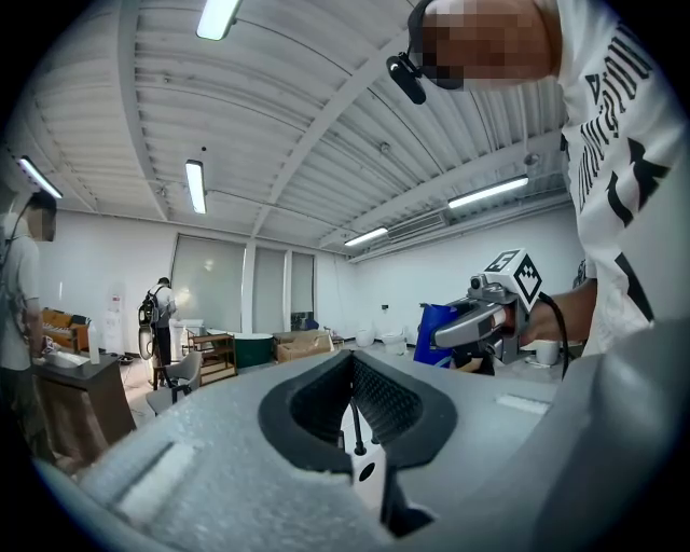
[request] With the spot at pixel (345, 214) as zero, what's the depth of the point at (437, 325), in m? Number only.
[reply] -2.99
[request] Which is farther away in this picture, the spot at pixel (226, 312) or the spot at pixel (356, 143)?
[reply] spot at pixel (226, 312)
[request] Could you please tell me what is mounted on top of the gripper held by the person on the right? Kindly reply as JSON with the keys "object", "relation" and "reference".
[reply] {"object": "cube with black-and-white markers", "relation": "on", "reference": "hand-held gripper"}
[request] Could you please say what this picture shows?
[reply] A fisheye view of a white-walled workshop room where a person in a white printed shirt holds a gripper near a blue object, with two other people standing further to the left.
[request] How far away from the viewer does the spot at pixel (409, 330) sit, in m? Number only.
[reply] 3.92
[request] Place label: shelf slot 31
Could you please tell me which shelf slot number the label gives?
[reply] Slot 31
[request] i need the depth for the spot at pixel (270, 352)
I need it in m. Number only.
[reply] 2.94
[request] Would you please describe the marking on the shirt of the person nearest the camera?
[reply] The white shirt has large black lettering and dark graphic shapes on it.
